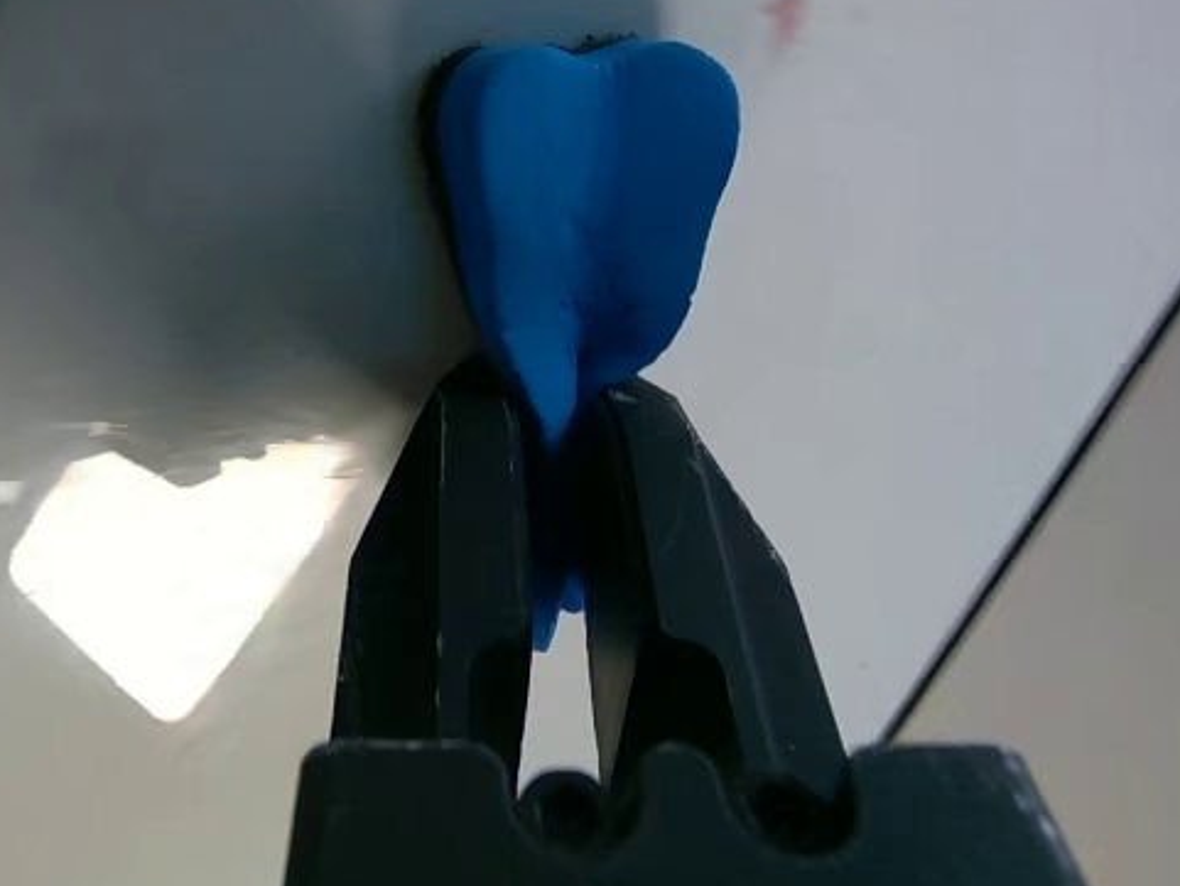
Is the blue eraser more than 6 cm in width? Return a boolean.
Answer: False
